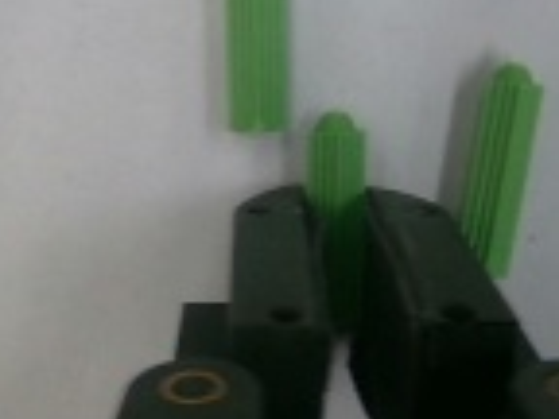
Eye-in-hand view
Prompt: How much farther from the viewer is the surface at <133, 9> than the surface at <161, 393>?
a) 5.9 cm
b) 3.4 cm
Response: b

Prompt: Can you tell how far the surface at <9, 126> is from the camera?
a) 20.5 cm
b) 10.6 cm
Response: b

Prompt: what is distance between the surface at <25, 122> and the surface at <320, 219>
a) 1.5 cm
b) 2.5 cm
c) 6.6 cm
d) 4.0 cm
Response: d

Prompt: Nearer to camera: the surface at <428, 351>, or the surface at <67, 83>?
a) the surface at <67, 83>
b) the surface at <428, 351>
Response: b

Prompt: Distance between the surface at <9, 126> and the surface at <428, 351> please
a) 12.3 cm
b) 6.1 cm
c) 3.1 cm
d) 24.5 cm
Response: b

Prompt: How far is the surface at <161, 393> from the surface at <133, 9>?
a) 3.2 cm
b) 5.3 cm
Response: b

Prompt: the depth at the surface at <320, 219>?
a) 9.6 cm
b) 20.8 cm
c) 45.0 cm
Response: a

